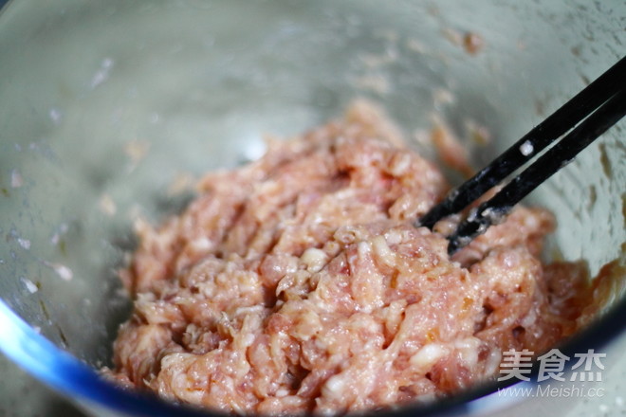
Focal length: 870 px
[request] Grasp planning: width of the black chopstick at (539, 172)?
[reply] 0.7 cm.
